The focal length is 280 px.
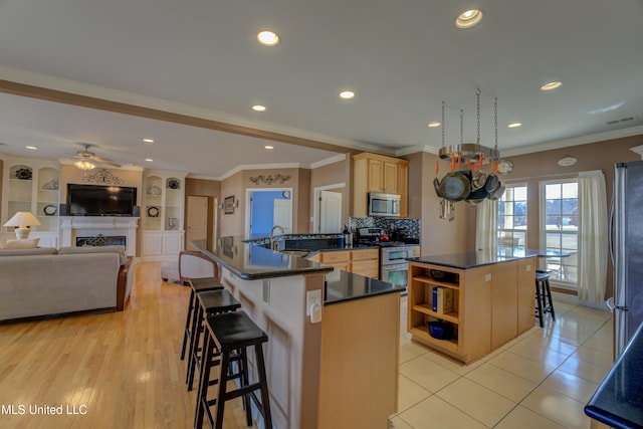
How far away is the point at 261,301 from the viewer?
1.89 m

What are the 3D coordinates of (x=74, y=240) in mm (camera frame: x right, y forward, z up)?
(-6012, 6727, -637)

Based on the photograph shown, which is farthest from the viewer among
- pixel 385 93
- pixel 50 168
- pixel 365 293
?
pixel 50 168

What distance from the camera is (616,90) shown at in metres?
2.68

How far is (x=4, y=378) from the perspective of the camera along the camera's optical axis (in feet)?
7.05

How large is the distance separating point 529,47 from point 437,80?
0.69m

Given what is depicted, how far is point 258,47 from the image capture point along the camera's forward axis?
2.07 metres

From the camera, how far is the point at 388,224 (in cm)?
529

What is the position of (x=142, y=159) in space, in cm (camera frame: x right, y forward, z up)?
(-411, 632, 127)

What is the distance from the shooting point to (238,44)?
80.0 inches

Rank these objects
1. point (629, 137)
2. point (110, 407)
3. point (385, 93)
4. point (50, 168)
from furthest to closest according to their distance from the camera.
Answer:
point (50, 168), point (629, 137), point (385, 93), point (110, 407)

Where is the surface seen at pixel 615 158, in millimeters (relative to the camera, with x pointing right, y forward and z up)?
(4154, 3900, 795)

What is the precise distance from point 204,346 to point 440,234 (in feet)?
14.4

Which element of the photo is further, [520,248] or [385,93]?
[520,248]

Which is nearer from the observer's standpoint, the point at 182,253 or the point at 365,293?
the point at 365,293

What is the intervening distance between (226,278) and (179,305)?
66.7 inches

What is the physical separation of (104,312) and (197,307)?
7.39ft

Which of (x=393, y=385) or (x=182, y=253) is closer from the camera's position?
(x=393, y=385)

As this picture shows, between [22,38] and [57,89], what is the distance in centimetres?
67

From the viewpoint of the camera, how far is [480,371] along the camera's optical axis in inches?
94.8

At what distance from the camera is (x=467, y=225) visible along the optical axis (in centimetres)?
550

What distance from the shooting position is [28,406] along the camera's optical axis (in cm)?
186

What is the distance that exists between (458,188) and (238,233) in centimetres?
573
